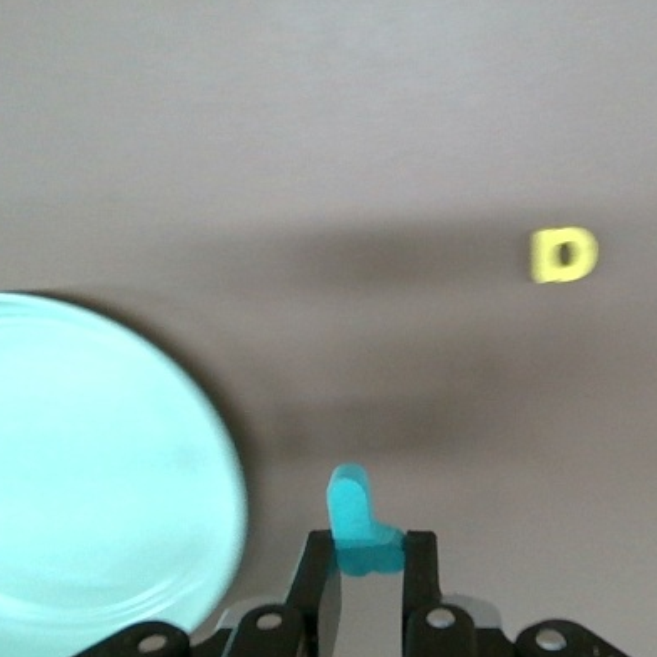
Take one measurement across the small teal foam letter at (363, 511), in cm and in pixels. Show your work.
Real span ≈ 2.4 cm
Opposite edges: (355, 464), (373, 571)
Span in the image = sqrt((373 - 355)^2 + (571 - 464)^2) = 109 px
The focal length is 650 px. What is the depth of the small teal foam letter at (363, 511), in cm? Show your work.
Distance from the camera = focal length * real span / span in the image = 650 * 2.4 / 109 = 14.3 cm
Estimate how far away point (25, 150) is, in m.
0.277
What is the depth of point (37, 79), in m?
0.270
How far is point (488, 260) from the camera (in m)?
0.296
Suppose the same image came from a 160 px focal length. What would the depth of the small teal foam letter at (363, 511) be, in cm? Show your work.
Distance from the camera = focal length * real span / span in the image = 160 * 2.4 / 109 = 3.5 cm
